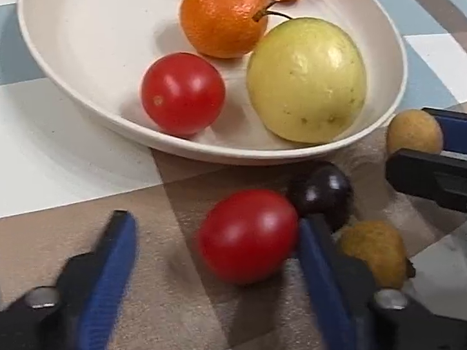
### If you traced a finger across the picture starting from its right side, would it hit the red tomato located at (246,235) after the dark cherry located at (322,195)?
Yes.

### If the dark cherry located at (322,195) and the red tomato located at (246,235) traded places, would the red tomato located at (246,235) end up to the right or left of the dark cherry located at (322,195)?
Right.

